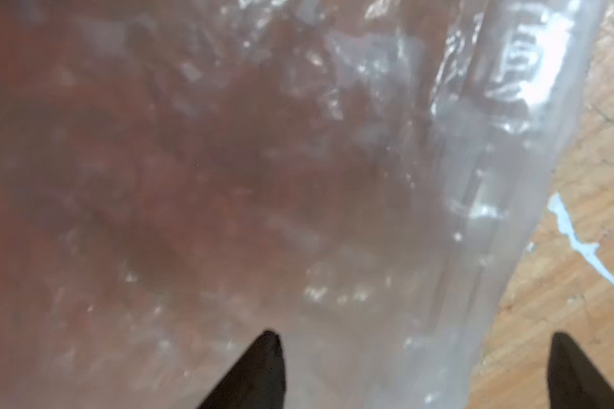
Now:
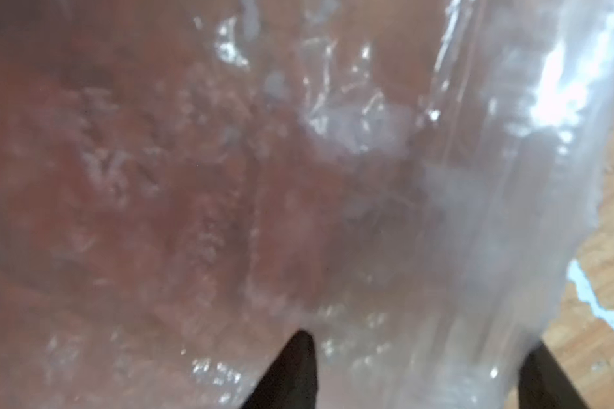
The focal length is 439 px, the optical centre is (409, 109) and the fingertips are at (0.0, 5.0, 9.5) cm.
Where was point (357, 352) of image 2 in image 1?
[357, 286]
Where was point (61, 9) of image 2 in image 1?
out of view
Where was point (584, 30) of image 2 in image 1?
out of view
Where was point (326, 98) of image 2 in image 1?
[351, 27]
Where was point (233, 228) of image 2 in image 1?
[253, 151]
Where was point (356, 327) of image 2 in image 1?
[360, 258]
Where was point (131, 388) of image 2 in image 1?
[129, 320]
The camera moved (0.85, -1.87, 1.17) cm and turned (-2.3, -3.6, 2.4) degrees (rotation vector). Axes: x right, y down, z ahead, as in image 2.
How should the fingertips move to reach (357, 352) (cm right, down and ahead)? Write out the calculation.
In image 1: (357, 286)
Lens distortion: small
Corrected for the turn = (357, 286) rotated by (2.3, 3.6, -2.4) degrees = (392, 266)
Disparity in y = 266 - 352 = -86 px
Pixels from centre = 266 - 109 = 157 px
Depth = (focal length * move down - pixels from centre * move ahead) / disparity = (439 * (-1.87) - 157 * 1.17) / (-86) = (-820.93 - 183.69) / (-86) = -1004.62 / (-86) = 11.7 cm
Right of the camera ≈ -1.4 cm
Down from the camera ≈ 6.1 cm
Offset = (right, down, depth) - fingertips = (-1.4, 6.1, 11.7) - (0.0, 5.0, 9.5) = (-1.4, 1.1, 2.2) cm
If I closed now, would that point be between the fingertips? no
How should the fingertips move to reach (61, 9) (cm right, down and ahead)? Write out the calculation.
In image 1: out of view, so can't triangulate
Depth ≈ 7.7 cm
Right of the camera = (x - centre x) * depth / focal length = (61 - 409) * 7.7 / 439 = -6.1 cm
Down from the camera = (y - centre y) * depth / focal length = (9 - 109) * 7.7 / 439 = -1.8 cm
Offset = (right, down, depth) - fingertips = (-6.1, -1.8, 7.7) - (0.0, 5.0, 9.5) = (-6.1, -6.8, -1.8) cm
If I closed now, would that point be between the fingertips? no
